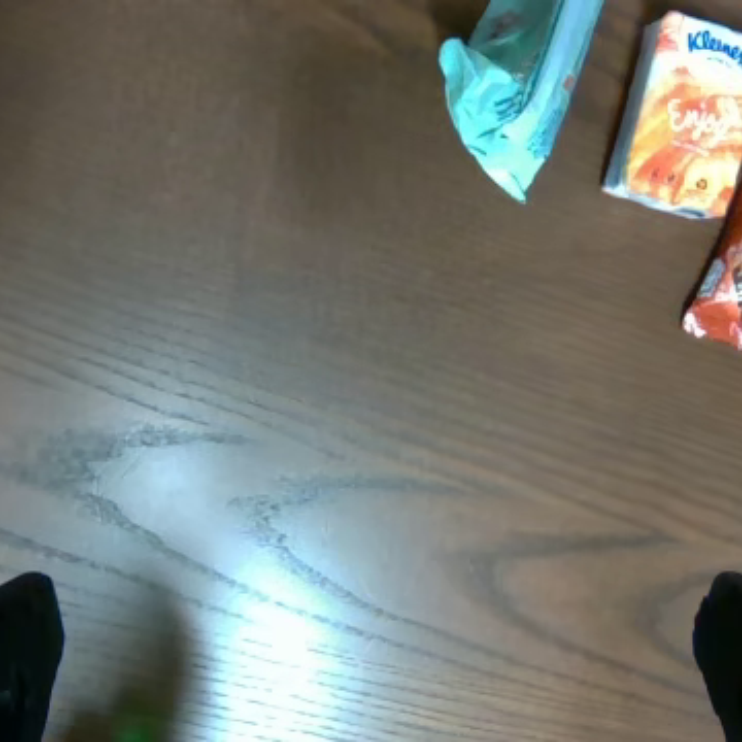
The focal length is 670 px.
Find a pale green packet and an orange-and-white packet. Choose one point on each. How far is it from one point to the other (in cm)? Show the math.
Pale green packet: at (510, 71), depth ≈ 26.5 cm
Orange-and-white packet: at (681, 151), depth ≈ 28.1 cm
Difference in the image plane ≈ 8.0 cm
Depth difference = 28.1 − 26.5 = 1.6 cm
Total distance = √(difference in the image plane² + depth difference²) = √(8.0² + 1.6²) = 8.2 cm
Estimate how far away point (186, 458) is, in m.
0.308
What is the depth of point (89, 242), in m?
0.286
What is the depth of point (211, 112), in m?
0.283
